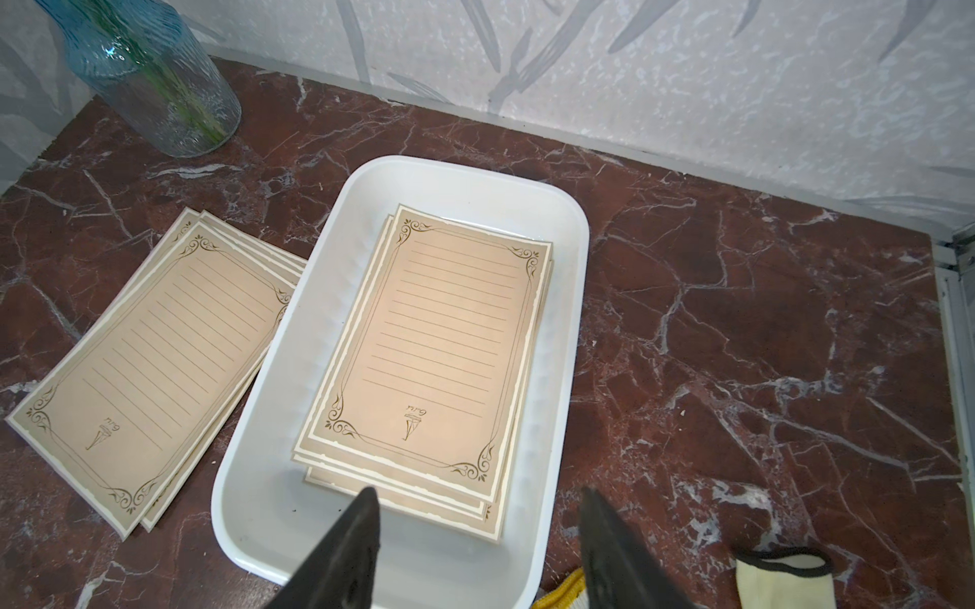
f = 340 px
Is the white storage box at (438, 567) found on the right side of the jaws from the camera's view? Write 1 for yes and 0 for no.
0
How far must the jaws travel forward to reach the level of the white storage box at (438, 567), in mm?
about 99 mm
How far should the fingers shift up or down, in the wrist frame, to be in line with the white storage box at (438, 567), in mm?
down 216 mm
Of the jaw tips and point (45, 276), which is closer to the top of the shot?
point (45, 276)
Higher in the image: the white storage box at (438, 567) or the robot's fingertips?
the robot's fingertips
